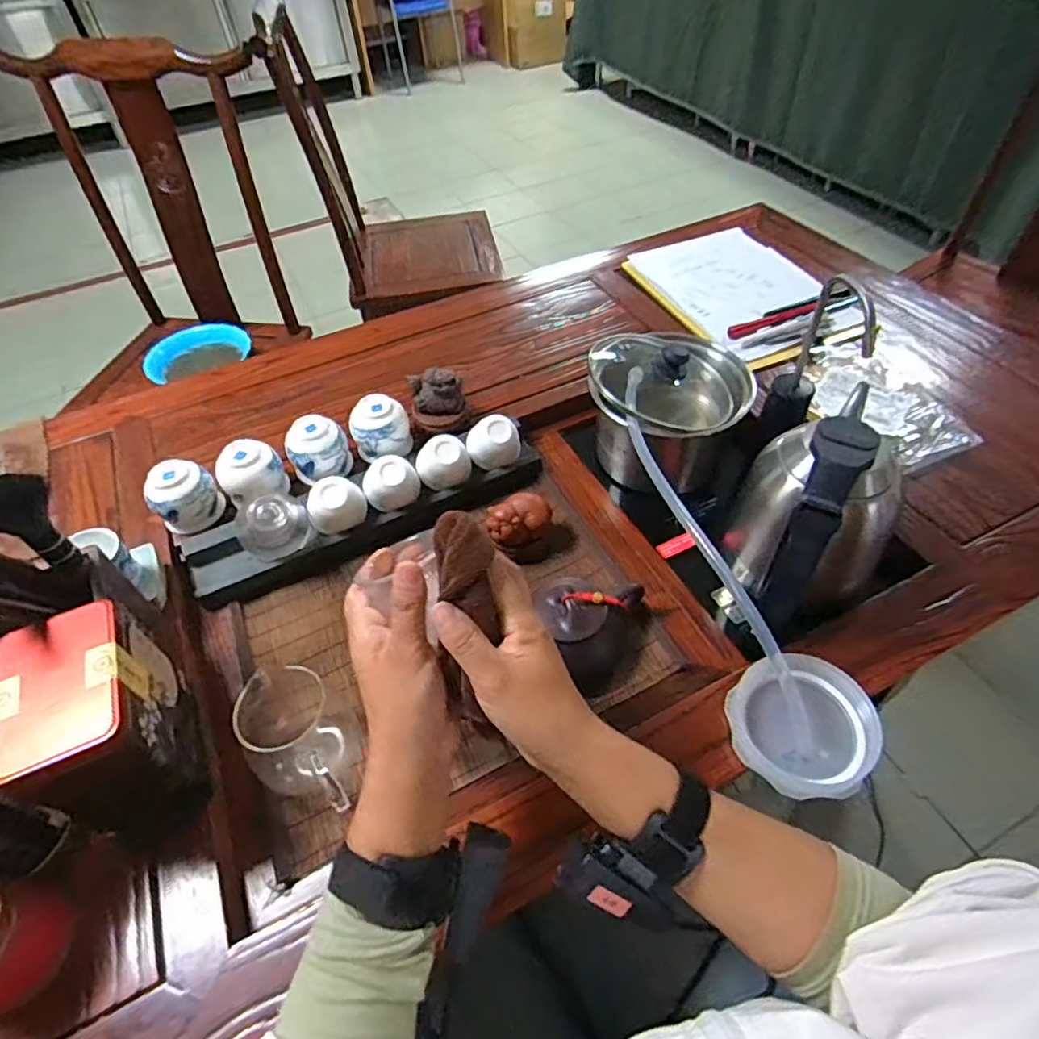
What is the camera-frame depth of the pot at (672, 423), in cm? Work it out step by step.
Edges: (588, 387), (757, 387)
True size across the view ≈ 19.3 cm
Size in pixels = 757 − 588 = 169 px
Focal length ≈ 610 px
Depth = focal length × true size ÷ size in pixels = 610 × 19.3 ÷ 169 = 69.7 cm
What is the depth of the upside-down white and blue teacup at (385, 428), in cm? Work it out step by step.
Edges: (372, 393), (372, 462)
True size across the view ≈ 8.0 cm
Size in pixels = 462 − 393 = 69 px
Depth = focal length × true size ÷ size in pixels = 610 × 8.0 ÷ 69 = 70.7 cm
